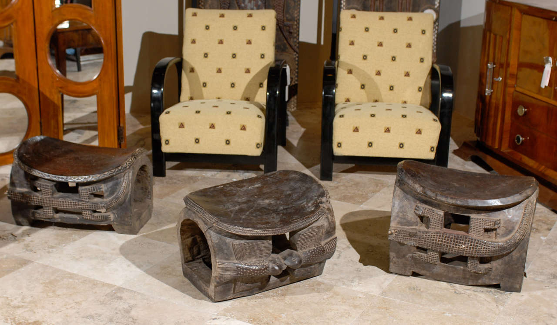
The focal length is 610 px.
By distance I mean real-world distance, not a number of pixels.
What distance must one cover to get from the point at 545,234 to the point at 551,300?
669 millimetres

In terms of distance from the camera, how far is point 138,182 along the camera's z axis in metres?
2.93

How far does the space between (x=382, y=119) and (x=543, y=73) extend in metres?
0.88

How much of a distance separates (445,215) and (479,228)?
363mm

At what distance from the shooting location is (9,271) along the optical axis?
2.40 m

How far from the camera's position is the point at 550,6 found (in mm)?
3246

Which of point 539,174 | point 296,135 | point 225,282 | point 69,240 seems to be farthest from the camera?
point 296,135

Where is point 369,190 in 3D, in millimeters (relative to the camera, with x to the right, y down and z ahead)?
(512, 158, 3441)

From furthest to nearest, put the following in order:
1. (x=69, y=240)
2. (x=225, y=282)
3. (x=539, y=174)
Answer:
(x=539, y=174), (x=69, y=240), (x=225, y=282)

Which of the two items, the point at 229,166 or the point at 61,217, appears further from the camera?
the point at 229,166

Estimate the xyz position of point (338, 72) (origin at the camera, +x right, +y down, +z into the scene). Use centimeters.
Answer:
(38, -57, 387)

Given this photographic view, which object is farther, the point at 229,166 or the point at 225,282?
the point at 229,166

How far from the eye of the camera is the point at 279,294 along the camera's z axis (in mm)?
2273

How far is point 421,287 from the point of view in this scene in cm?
234

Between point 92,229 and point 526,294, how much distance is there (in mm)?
1882

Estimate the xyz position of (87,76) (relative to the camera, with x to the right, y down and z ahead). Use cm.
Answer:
(-114, -51, 364)

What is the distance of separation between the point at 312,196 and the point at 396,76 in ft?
5.71

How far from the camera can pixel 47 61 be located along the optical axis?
11.8ft

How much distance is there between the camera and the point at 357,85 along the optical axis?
152 inches

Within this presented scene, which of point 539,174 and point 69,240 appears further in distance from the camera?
point 539,174

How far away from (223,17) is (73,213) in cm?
169

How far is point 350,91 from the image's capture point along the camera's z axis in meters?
3.87

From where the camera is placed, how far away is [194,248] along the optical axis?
2393mm
